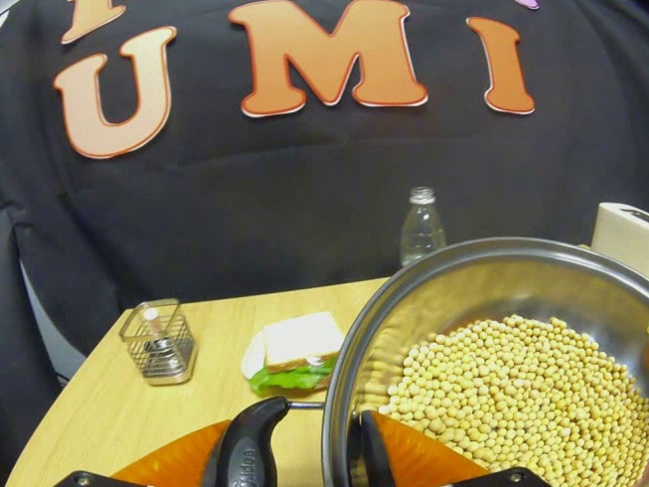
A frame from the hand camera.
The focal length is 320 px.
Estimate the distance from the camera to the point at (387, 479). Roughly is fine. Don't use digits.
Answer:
Seventy millimetres
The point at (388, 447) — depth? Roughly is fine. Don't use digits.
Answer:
Ninety-one millimetres
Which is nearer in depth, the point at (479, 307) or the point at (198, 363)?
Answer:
The point at (479, 307)
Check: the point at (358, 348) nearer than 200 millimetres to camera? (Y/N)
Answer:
Y
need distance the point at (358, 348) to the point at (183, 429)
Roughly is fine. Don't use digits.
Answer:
Two hundred two millimetres
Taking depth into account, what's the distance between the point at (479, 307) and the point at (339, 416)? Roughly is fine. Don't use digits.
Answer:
One hundred forty-eight millimetres
